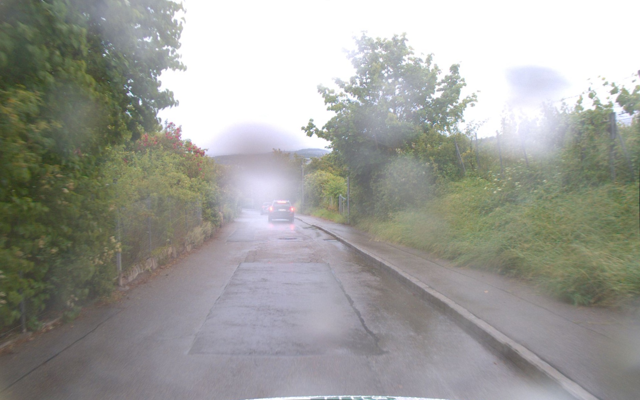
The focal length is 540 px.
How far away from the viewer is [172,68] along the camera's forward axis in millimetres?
7743

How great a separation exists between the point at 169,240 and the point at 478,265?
6.81 metres

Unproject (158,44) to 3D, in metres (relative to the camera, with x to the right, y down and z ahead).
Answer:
(-2.31, -2.02, 7.48)

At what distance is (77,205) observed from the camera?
5901 mm

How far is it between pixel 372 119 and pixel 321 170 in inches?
1310

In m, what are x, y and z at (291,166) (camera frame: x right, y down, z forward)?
(-5.03, -4.25, 79.64)

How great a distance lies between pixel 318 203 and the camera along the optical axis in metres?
52.0

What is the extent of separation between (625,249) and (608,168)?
394 centimetres

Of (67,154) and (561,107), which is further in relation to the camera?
(561,107)

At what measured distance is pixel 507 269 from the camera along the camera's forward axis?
923 cm

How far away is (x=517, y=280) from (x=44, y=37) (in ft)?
21.9

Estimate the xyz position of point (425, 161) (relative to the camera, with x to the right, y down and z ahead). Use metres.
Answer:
(3.77, -1.25, 20.18)

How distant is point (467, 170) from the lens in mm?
18335

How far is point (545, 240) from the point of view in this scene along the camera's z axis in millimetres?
8496

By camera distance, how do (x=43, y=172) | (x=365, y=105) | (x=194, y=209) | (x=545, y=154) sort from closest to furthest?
(x=43, y=172) → (x=545, y=154) → (x=194, y=209) → (x=365, y=105)

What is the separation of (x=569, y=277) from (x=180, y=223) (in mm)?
10068

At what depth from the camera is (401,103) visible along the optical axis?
22005 millimetres

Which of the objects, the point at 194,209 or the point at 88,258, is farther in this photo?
the point at 194,209

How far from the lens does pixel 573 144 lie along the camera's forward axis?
11522mm

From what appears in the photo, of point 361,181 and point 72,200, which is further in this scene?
point 361,181

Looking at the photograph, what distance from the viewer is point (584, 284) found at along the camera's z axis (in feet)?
22.3

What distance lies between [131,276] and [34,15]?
229 inches

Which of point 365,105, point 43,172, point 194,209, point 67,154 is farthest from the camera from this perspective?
point 365,105
